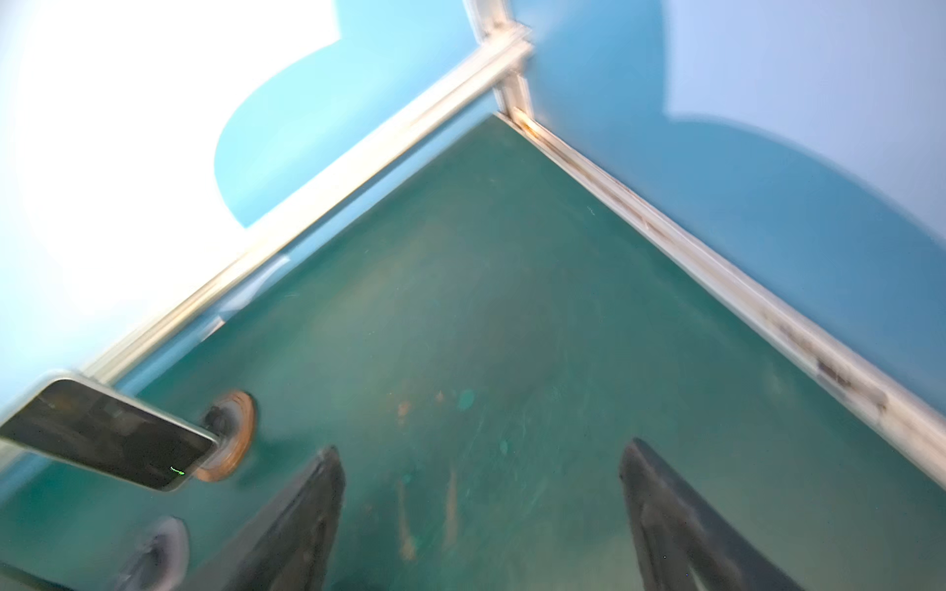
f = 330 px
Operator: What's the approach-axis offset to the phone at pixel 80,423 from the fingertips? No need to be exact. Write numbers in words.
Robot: six inches
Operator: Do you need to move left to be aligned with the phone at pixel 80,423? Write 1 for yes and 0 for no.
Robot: 1
